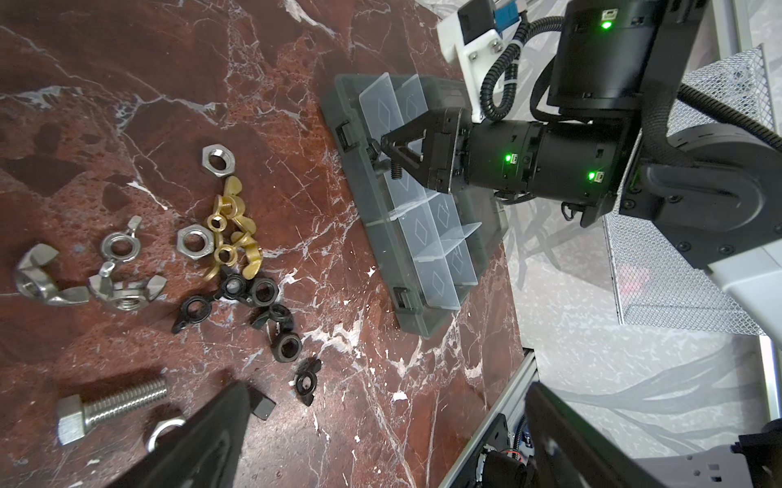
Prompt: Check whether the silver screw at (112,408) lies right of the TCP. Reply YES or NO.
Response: NO

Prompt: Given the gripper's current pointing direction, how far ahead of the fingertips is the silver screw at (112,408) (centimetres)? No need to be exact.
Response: 5

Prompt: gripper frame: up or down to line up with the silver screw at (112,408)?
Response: down

